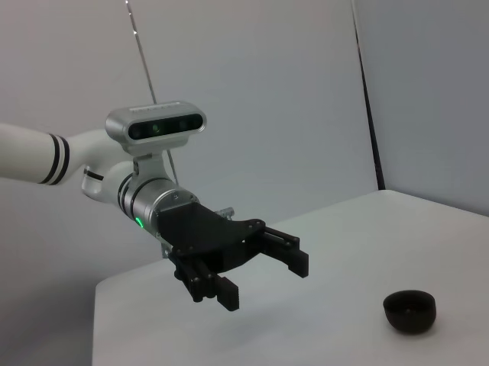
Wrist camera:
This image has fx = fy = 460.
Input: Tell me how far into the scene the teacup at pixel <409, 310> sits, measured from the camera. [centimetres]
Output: 48.1 centimetres
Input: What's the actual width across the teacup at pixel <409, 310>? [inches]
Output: 1.9 inches
